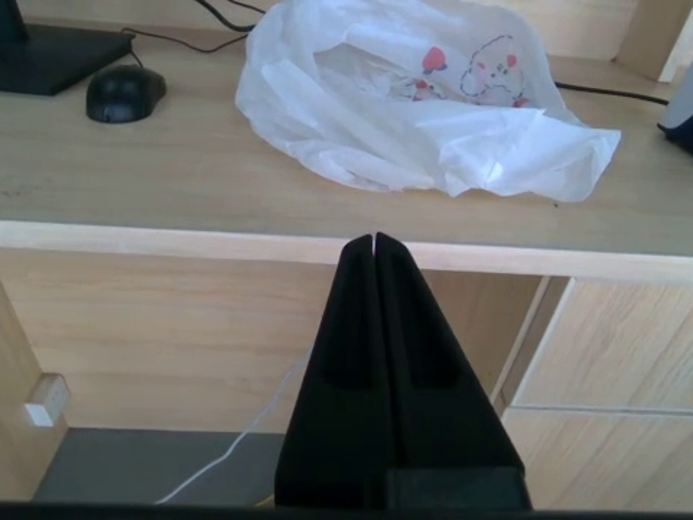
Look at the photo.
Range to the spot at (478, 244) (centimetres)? 26.5 cm
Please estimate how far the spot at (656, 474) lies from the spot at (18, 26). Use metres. 0.740 m
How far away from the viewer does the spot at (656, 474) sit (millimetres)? 410 mm
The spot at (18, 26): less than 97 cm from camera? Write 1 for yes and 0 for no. 1
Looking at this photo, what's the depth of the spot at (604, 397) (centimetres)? 34.7 cm
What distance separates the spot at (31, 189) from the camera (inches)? 11.1 in
